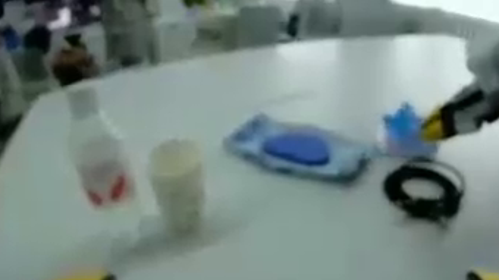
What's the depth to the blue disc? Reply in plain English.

Close to 46.3 centimeters.

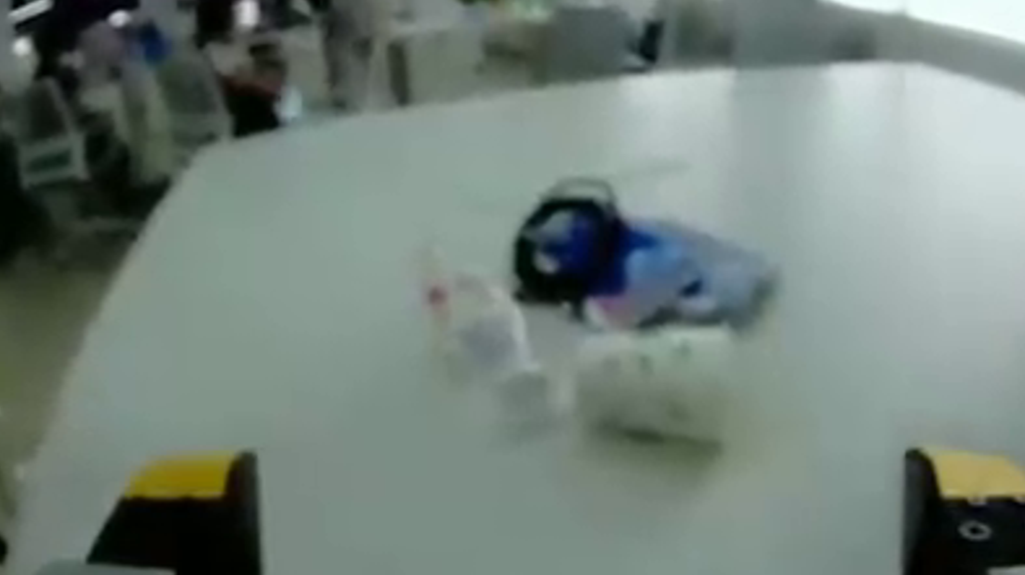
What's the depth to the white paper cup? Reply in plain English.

Close to 28.3 centimeters.

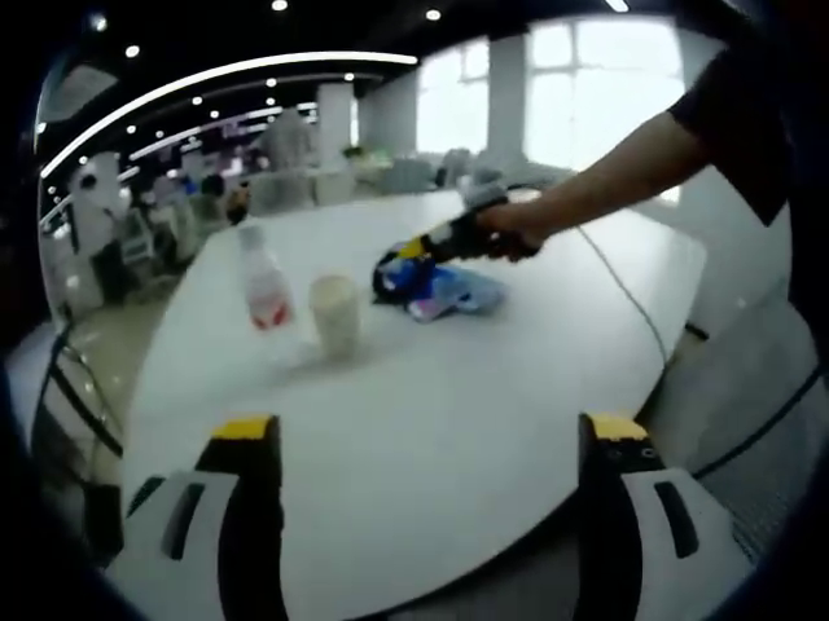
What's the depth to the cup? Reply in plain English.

Close to 29.1 centimeters.

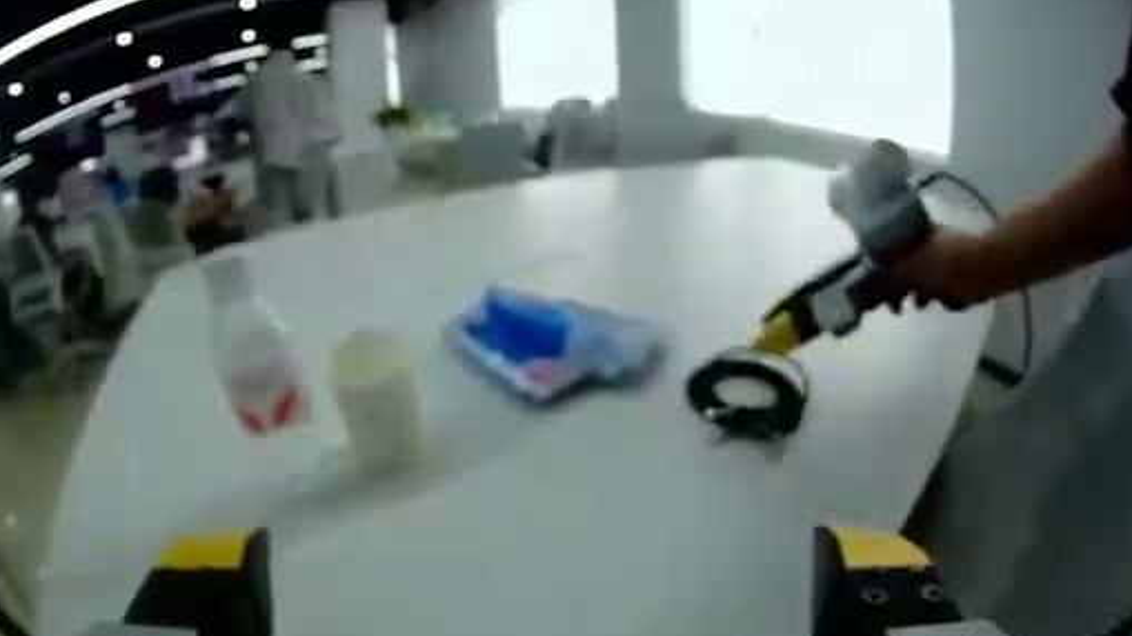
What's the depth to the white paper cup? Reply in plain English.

Close to 30.3 centimeters.

